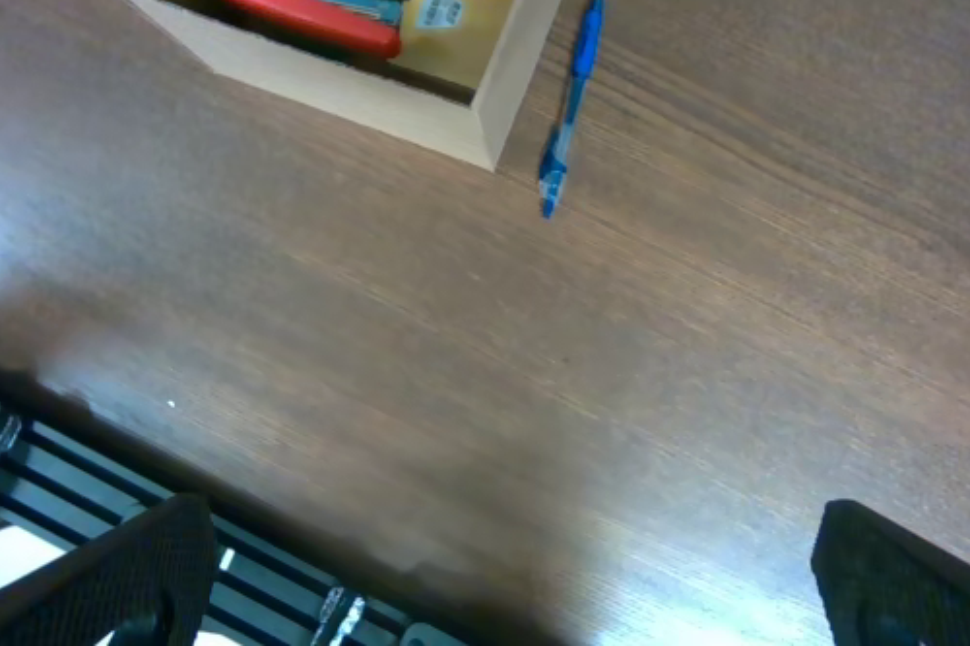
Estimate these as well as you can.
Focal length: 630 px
[INFO] gap fingertips the box seen at (452,115) (m): 0.247
[INFO] gap fingertips the blue pen seen at (590,28) (m): 0.353
